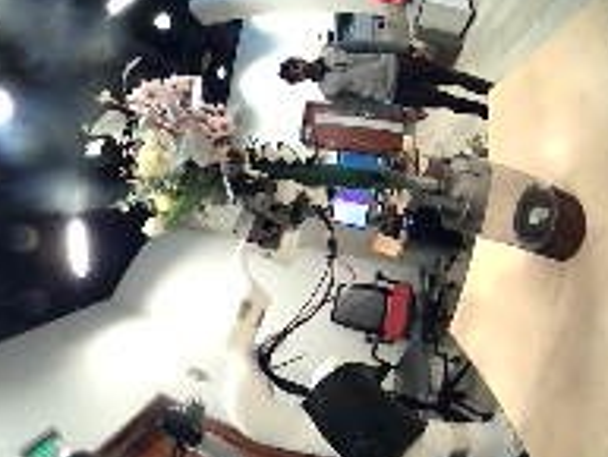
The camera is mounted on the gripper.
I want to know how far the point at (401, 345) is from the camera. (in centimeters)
~196.0 cm

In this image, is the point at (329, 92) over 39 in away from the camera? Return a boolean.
true

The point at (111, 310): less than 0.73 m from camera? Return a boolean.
false

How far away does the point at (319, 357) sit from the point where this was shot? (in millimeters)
~1826 mm

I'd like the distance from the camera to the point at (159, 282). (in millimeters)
~2195 mm

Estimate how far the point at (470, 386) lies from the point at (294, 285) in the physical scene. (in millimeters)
~1725 mm

